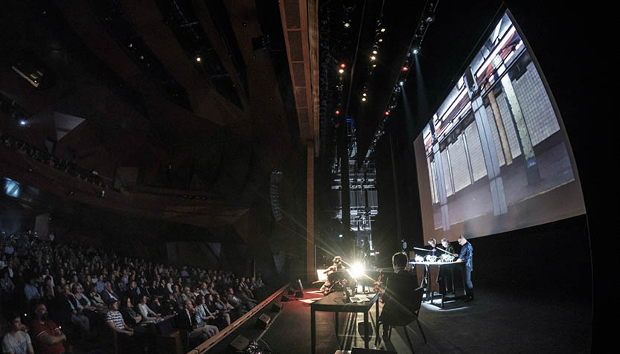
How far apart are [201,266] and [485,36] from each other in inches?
446

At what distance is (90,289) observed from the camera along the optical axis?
19.0 feet

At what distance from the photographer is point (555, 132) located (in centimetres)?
298

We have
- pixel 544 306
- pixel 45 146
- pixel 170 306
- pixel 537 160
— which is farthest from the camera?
pixel 45 146

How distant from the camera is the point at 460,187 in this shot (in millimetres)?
5734

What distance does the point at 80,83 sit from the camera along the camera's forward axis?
7.96m

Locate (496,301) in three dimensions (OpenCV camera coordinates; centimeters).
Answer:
(337, 226, 507)

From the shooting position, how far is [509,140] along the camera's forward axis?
3828 mm

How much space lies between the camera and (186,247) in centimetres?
1106

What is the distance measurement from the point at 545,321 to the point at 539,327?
27 centimetres

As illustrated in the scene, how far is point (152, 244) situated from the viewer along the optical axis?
10.9 metres

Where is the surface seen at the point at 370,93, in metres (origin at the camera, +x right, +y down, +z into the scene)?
(1.69, -2.35, 7.86)

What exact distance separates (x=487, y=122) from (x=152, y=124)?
9753mm

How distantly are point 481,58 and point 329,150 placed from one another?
28.6ft

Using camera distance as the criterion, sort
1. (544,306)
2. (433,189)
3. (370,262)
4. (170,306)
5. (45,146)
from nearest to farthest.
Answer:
(544,306) → (170,306) → (433,189) → (45,146) → (370,262)

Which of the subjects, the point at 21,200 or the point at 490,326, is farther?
the point at 21,200

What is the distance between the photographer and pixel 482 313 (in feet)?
14.6

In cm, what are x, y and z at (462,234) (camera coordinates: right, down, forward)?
(312, 118, 572)

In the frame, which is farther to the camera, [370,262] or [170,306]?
[370,262]

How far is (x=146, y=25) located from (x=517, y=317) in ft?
27.6

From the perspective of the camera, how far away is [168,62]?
6.83 meters

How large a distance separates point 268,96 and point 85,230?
866 centimetres

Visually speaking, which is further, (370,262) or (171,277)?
(370,262)
